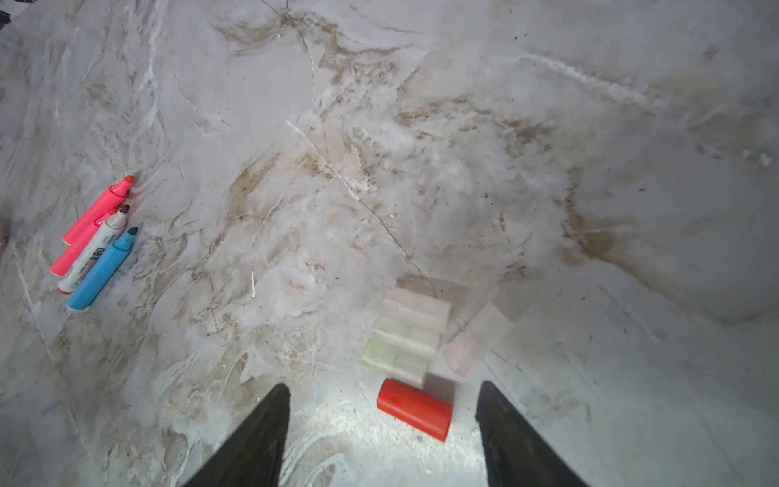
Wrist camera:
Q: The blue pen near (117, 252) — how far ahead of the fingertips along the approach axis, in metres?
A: 0.164 m
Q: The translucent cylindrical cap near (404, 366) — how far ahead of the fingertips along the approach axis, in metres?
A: 0.043 m
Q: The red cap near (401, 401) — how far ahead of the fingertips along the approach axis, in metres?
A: 0.031 m
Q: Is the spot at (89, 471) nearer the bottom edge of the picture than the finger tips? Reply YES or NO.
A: YES
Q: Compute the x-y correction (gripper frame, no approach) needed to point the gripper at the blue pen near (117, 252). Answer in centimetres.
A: left 25.6 cm and down 3.7 cm
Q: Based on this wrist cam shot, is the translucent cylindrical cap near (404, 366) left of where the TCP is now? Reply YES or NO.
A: NO
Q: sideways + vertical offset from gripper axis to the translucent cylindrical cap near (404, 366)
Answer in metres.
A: right 0.010 m and down 0.035 m
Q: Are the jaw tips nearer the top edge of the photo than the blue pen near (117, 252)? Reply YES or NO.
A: NO
